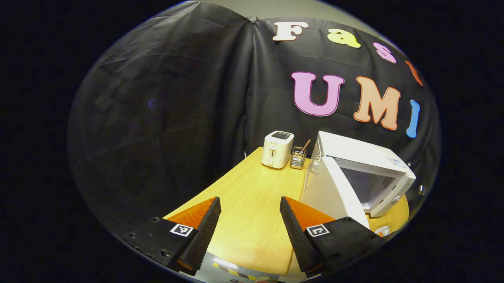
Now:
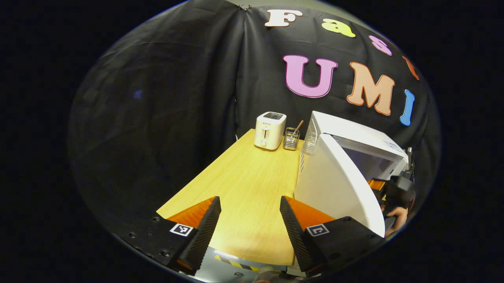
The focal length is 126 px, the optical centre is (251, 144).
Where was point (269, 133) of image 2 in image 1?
[277, 153]
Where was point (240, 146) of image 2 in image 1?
[248, 163]
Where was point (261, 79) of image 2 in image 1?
[270, 97]
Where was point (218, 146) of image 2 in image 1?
[227, 161]
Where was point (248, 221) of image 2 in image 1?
[250, 235]
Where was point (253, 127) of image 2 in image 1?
[261, 146]
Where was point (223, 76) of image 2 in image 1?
[234, 94]
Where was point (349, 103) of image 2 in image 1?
[356, 121]
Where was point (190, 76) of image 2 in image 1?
[202, 93]
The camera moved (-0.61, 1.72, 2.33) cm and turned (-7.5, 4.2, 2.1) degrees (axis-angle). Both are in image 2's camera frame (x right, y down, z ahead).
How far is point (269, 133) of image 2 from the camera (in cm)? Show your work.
In image 1: (277, 153)
Lens distortion: small
With the camera's turn undone = (277, 153) rotated by (7.5, -4.2, -2.1) degrees = (267, 136)
Shift in y = 136 - 133 = 3 px, too small to triangulate
Depth: about 57.2 cm
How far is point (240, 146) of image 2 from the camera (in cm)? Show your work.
In image 1: (248, 163)
Lens distortion: small
With the camera's turn undone = (248, 163) rotated by (7.5, -4.2, -2.1) degrees = (239, 147)
Shift in x = 239 - 240 = -1 px, too small to triangulate
Depth: about 63.2 cm
